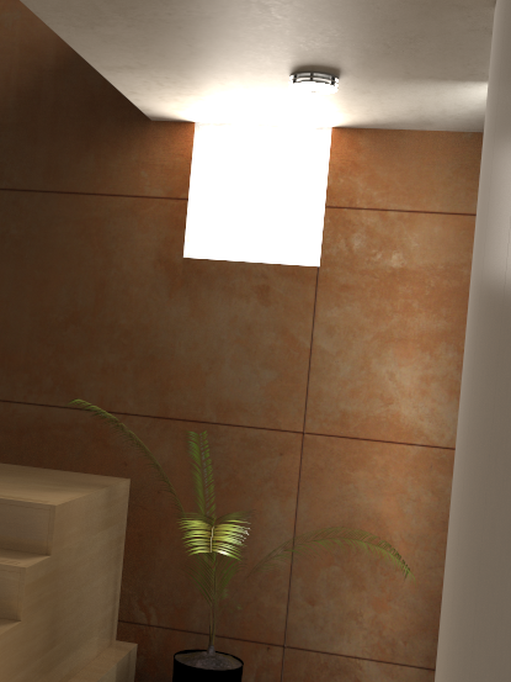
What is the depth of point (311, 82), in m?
3.878
